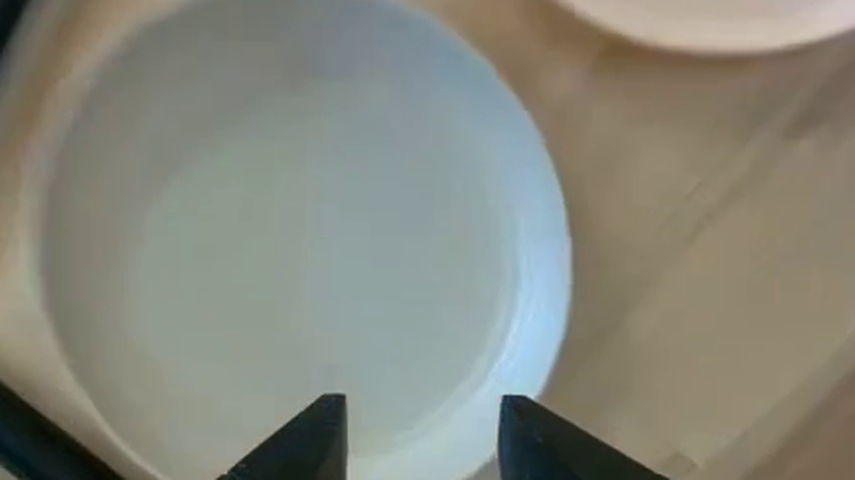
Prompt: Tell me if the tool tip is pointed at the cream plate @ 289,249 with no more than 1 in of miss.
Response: No.

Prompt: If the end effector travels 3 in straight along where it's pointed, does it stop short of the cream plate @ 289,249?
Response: Yes.

